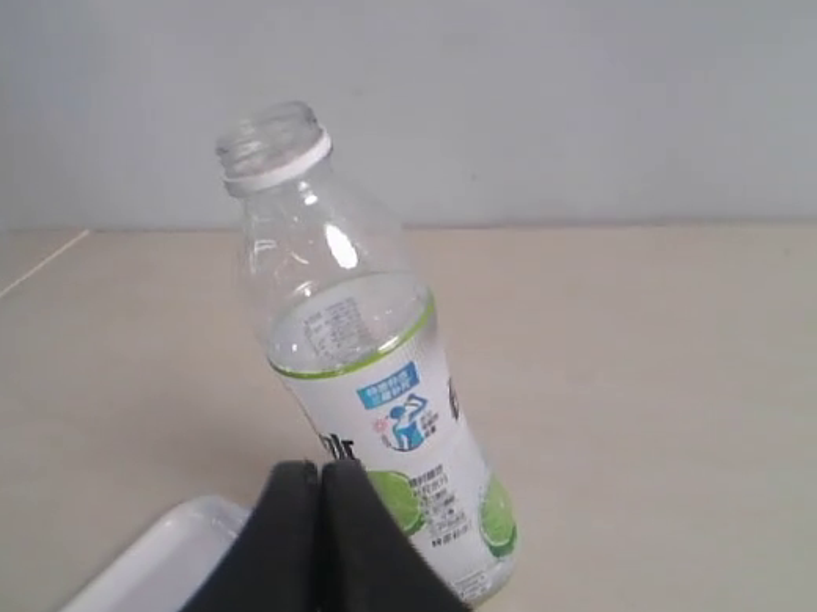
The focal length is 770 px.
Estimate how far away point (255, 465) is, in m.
0.475
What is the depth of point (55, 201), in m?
0.905
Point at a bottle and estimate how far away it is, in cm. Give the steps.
Location: (340, 306)
Edge pixels: (291, 392), (437, 327)
Span in the image = sqrt((437 - 291)^2 + (392 - 327)^2) = 160 px
True span: about 6.0 cm
Distance = focal length * true span / span in the image = 770 * 6.0 / 160 = 28.9 cm
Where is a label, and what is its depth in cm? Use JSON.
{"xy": [385, 413], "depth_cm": 28.5}
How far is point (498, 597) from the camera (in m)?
0.343
